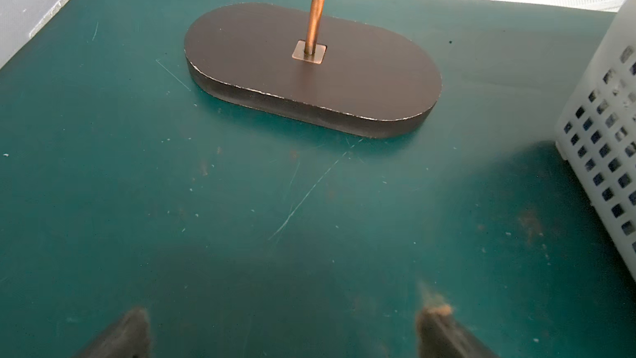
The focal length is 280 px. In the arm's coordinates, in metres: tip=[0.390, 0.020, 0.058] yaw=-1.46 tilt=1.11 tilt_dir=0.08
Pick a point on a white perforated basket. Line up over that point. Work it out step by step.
White perforated basket: pixel (616, 113)
Spot straight below the gripper: (282, 345)
Offset right in the image: about 0.192 m
Offset up in the image: about 0.102 m
Image right, in the arm's axes = (cos(yaw), sin(yaw)) = (cos(-1.46), sin(-1.46)) = (0.111, -0.994)
Image up, in the arm's axes = (-sin(yaw), cos(yaw)) = (0.994, 0.111)
Move = offset right * image right + offset up * image up = 0.192 * (0.111, -0.994) + 0.102 * (0.994, 0.111) = (0.123, -0.180) m
Goal = tip + move = (0.390, 0.020) + (0.123, -0.180) = (0.513, -0.160) m
Length of the move = sqrt(0.123^2 + (-0.180)^2) = 0.218 m
Lined up already (within 0.02 m)? 0.218 >= 0.02, so no
